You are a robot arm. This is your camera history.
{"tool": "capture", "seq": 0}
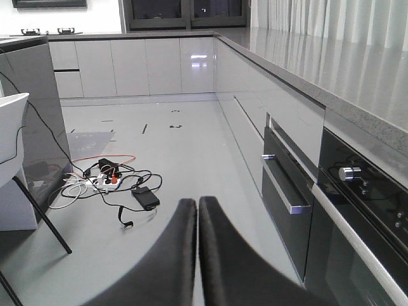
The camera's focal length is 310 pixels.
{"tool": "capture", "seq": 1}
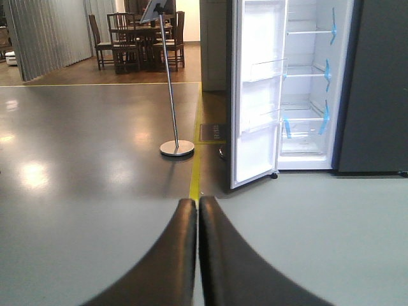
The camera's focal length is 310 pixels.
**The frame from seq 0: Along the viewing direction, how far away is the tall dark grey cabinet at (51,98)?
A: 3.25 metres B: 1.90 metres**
B

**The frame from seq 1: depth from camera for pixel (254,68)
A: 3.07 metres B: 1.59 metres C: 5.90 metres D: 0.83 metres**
B

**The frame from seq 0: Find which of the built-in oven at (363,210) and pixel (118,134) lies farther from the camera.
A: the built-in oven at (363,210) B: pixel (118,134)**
B

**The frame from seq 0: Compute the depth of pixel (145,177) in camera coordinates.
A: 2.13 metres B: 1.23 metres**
A

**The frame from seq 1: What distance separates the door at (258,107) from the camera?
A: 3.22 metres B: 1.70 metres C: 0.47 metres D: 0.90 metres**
B

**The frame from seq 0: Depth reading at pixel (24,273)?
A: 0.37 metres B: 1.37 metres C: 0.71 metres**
B

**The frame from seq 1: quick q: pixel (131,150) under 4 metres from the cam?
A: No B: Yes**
B

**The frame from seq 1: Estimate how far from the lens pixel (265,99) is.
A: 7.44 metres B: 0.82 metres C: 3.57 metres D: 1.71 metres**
D

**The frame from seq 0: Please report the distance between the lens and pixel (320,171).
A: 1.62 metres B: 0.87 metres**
B

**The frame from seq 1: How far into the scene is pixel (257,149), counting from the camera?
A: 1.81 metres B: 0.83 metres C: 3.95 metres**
A

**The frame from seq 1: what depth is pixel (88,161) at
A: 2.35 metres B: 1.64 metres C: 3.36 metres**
A

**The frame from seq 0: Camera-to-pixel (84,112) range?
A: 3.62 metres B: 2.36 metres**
A

